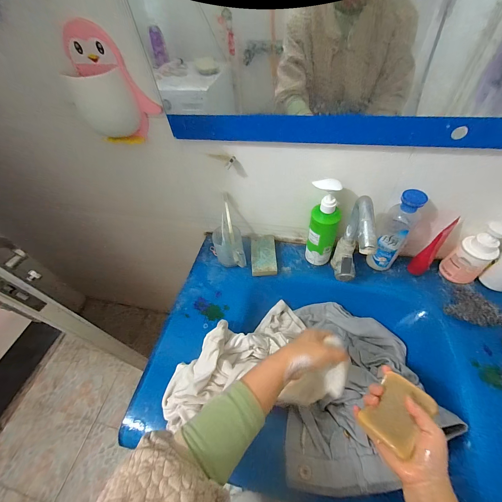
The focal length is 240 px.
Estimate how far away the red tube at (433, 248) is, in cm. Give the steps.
Endpoints: (459, 219), (407, 271)
True span ≈ 16.8 cm
Apparent span = sqrt((459 - 407)^2 + (271 - 219)^2) = 74 px
Distance = focal length * true span / apparent span = 240 * 16.8 / 74 = 54.5 cm
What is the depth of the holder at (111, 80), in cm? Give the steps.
Endpoints: (62, 26), (146, 140)
True span ≈ 26.5 cm
Apparent span = sqrt((146 - 62)^2 + (140 - 26)^2) = 142 px
Distance = focal length * true span / apparent span = 240 * 26.5 / 142 = 44.8 cm
